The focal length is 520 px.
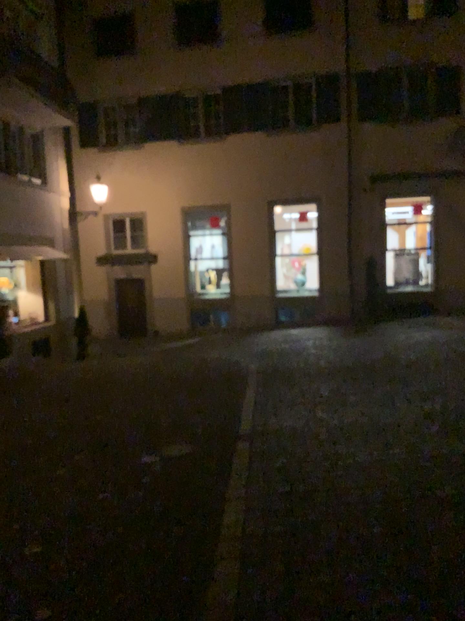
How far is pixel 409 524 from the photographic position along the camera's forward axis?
3316 millimetres

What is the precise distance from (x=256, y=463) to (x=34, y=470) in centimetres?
194

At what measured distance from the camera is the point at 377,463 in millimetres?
4395

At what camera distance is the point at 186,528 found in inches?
135

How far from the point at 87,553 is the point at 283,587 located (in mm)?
1213

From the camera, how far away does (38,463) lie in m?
4.73

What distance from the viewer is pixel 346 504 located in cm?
368

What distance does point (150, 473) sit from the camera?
14.9 feet

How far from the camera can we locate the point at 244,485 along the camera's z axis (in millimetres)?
4164

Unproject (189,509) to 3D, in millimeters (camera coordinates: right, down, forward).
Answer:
(-303, 1464, 3734)

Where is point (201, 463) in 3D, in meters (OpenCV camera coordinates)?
(-0.28, 1.45, 4.75)

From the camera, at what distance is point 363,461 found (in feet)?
14.7

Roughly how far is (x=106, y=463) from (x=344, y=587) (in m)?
2.71

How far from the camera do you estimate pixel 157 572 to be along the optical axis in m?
2.90

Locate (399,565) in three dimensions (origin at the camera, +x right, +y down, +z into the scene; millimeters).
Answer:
(914, 1419, 2848)
